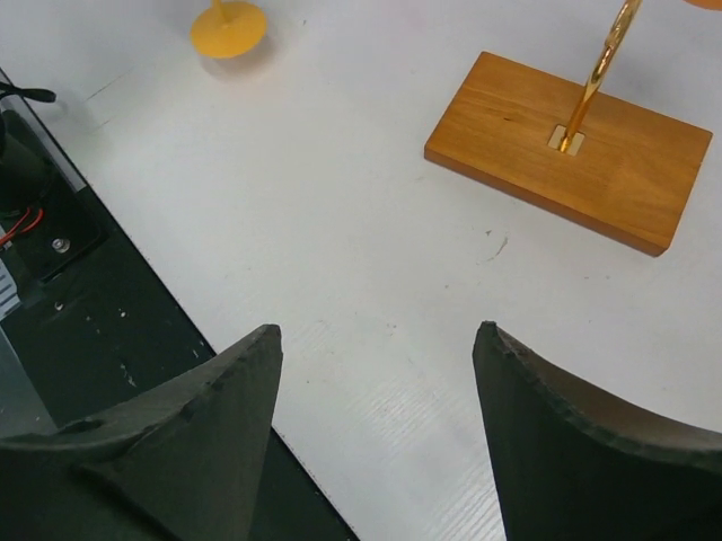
Compute the norm of the vector from pixel <705, 327> to pixel <351, 210>. Measure in centimeters.
30

Estimate how far from the lens pixel <264, 472> is. Measure in centimeters.
36

Pixel <705, 327> or pixel <606, 490>, which one's closer?
pixel <606, 490>

Order pixel <70, 168> and pixel <652, 259> by distance to the camera: which is closest?
pixel <652, 259>

